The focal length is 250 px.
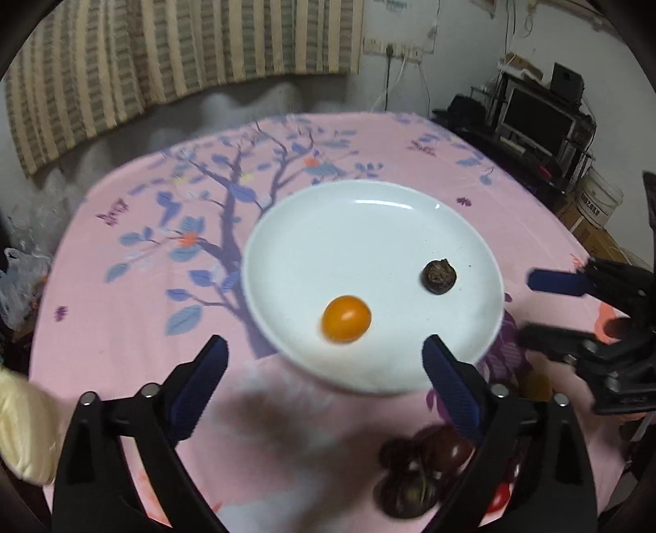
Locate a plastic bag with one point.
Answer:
(22,282)

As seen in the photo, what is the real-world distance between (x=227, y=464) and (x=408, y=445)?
0.445ft

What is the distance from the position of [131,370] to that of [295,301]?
17.5 cm

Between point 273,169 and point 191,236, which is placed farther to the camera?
point 273,169

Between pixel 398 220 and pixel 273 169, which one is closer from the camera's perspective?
pixel 398 220

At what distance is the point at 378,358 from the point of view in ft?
0.627

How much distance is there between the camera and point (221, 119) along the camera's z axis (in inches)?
31.32

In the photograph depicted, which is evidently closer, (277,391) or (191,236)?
(277,391)

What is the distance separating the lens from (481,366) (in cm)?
18.9

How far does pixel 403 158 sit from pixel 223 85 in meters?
0.750

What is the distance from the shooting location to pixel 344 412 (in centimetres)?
17.0

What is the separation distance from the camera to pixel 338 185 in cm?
30.4

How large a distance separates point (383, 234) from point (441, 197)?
15.2 cm

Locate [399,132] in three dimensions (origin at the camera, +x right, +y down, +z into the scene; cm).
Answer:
(18.0, -32.7, 51.9)

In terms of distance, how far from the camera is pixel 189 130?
2.498 ft

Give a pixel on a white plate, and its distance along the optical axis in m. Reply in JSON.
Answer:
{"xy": [368, 196], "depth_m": 0.310}

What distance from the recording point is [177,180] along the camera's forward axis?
0.356 meters

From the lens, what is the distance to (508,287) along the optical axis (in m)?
0.245

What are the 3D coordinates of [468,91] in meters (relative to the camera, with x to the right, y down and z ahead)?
(0.829, -1.030, 1.008)

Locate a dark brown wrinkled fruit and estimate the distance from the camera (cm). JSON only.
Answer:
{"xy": [439, 277], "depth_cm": 22.4}

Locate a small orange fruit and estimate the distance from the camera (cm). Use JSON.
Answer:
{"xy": [347, 319], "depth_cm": 18.2}
